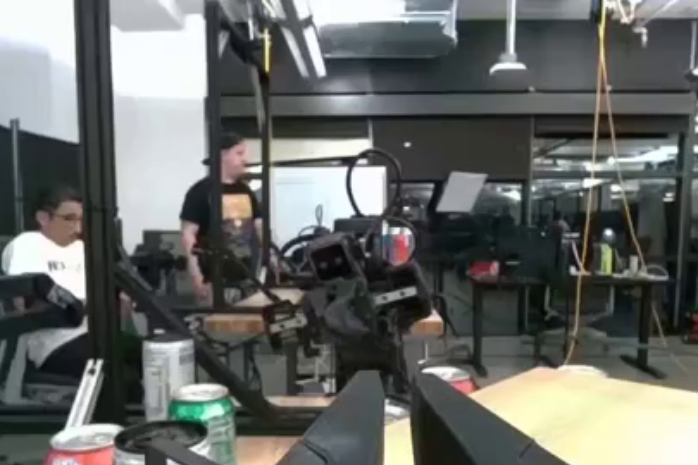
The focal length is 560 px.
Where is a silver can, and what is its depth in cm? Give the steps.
Location: (169, 350)
Opposite edges: (143, 377), (193, 377)
Size in the image = 193 − 143 = 50 px
Physical size ≈ 5.6 cm
Distance from the camera = focal length × physical size / size in the image = 560 × 5.6 / 50 = 62.7 cm
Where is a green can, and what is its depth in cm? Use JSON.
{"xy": [199, 402], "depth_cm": 54.5}
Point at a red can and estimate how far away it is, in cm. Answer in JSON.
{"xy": [80, 457], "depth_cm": 41.1}
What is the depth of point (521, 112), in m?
4.174
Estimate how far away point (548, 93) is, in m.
4.165
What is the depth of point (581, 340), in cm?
430.1
